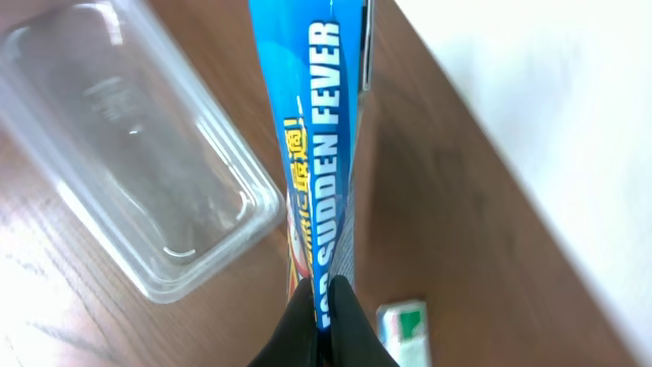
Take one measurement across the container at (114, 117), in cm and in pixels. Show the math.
Actual size ~ 17.9 cm
Opposite edges: (58, 190), (202, 85)
Apparent size = sqrt((202 - 58)**2 + (190 - 85)**2) = 178 px
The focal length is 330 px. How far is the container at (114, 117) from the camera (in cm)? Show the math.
Distance from the camera = focal length * actual size / apparent size = 330 * 17.9 / 178 = 33.2 cm
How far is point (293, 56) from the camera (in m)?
0.08
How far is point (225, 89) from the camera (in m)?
0.38
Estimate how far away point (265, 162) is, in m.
0.39
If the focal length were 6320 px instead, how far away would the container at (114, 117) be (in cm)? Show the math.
Distance from the camera = focal length * actual size / apparent size = 6320 * 17.9 / 178 = 635.6 cm
